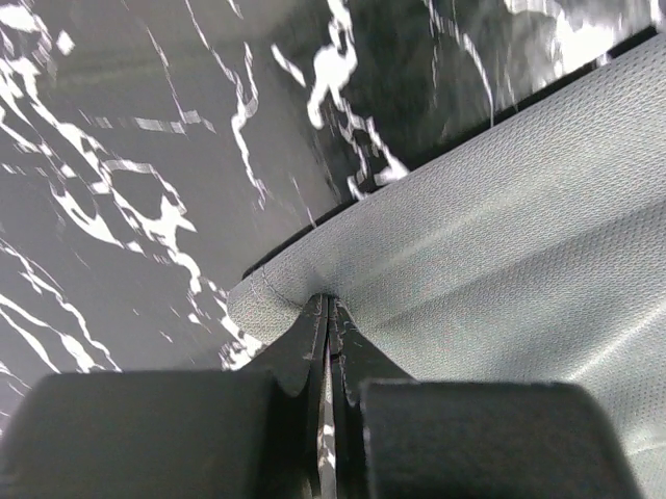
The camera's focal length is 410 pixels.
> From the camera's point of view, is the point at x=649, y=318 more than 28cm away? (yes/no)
No.
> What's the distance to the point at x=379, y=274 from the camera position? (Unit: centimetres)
13.7cm.
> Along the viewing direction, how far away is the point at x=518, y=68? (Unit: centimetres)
10.0cm.
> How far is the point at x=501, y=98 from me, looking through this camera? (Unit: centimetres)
10.4cm.
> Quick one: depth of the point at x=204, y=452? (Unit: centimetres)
3.0cm.
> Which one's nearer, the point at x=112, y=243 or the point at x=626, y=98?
The point at x=626, y=98.
